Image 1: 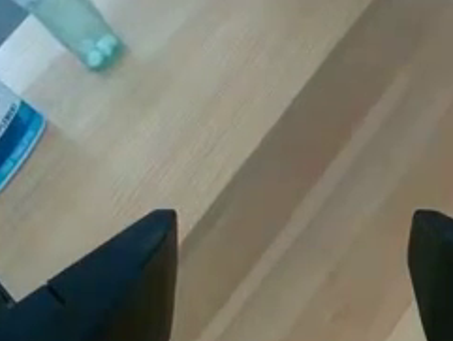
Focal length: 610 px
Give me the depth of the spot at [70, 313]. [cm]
7.0 centimetres
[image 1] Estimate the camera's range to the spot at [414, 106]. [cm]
39.6 centimetres
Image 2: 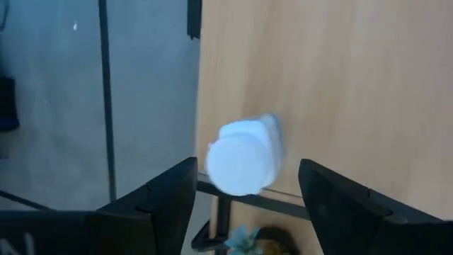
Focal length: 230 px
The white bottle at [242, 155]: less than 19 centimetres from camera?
yes
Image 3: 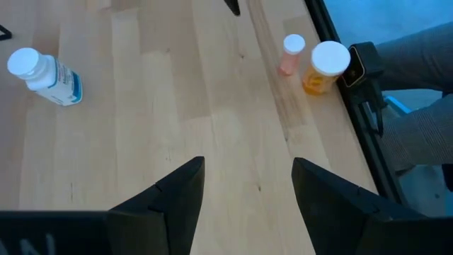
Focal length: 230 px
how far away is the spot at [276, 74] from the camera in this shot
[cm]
34.6 centimetres
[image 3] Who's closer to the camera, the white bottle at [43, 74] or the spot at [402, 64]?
the white bottle at [43, 74]
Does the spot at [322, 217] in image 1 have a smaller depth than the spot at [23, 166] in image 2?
yes
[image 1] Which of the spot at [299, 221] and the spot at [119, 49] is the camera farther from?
the spot at [299, 221]
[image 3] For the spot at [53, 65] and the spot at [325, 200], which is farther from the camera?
the spot at [53, 65]
